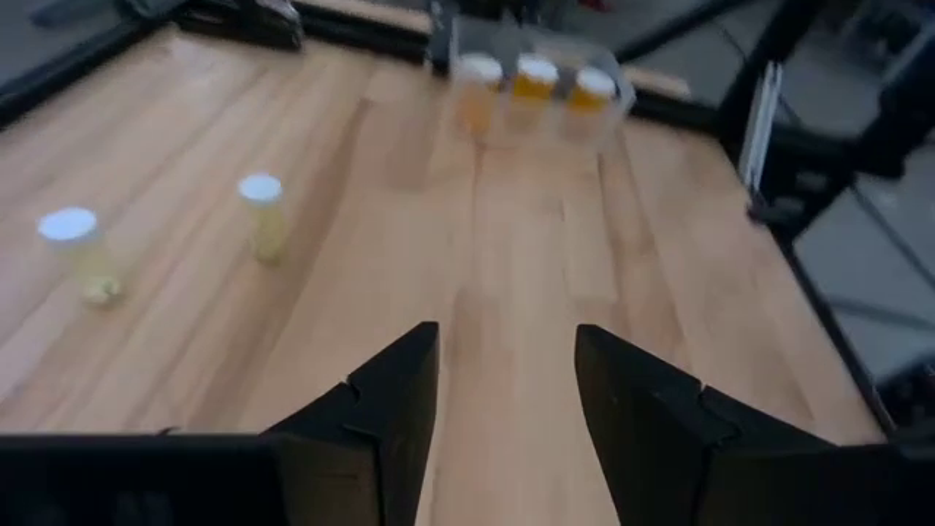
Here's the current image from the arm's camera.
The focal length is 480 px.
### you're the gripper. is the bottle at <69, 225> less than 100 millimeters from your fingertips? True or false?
false

